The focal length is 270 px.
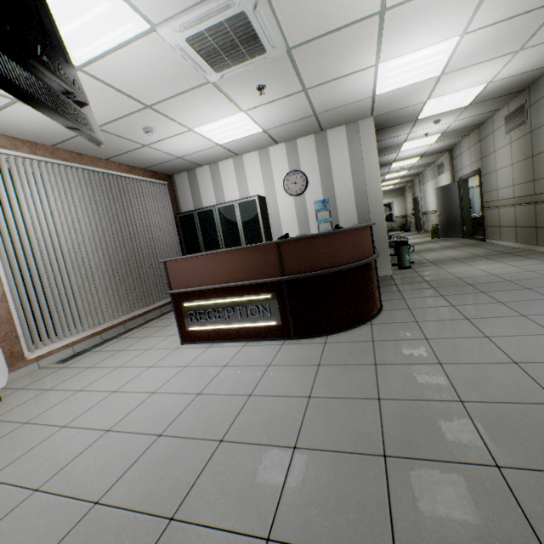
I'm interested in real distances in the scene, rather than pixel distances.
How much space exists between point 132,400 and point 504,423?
2.79 metres

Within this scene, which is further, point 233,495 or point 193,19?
point 193,19

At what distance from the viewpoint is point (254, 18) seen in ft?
8.16

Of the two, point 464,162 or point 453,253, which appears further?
point 464,162

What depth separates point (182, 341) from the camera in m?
3.75

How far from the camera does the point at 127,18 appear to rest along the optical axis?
2.32 m

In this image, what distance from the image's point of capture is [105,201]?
5105 millimetres

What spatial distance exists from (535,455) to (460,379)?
2.24 feet

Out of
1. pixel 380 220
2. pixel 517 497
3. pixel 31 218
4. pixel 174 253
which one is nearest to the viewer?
pixel 517 497

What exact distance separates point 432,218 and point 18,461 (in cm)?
1627

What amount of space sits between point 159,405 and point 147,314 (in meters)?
3.88

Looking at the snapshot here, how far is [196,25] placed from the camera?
2.46 m

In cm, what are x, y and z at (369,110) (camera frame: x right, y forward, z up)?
(185, 516, 307)

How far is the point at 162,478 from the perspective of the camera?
156 centimetres

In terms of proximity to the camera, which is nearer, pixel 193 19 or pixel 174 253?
pixel 193 19

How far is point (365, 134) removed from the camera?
5.63 m

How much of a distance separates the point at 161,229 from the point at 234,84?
12.5 feet

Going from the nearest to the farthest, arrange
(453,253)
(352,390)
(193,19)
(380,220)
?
(352,390) < (193,19) < (380,220) < (453,253)

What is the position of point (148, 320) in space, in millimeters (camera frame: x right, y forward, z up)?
(-2536, 5578, -1002)

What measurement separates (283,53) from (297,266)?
7.88 ft

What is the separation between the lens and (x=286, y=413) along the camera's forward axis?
1.94m

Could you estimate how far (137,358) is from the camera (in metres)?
3.57

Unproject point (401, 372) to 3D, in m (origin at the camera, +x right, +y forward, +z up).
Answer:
(1.05, 2.20, -0.81)
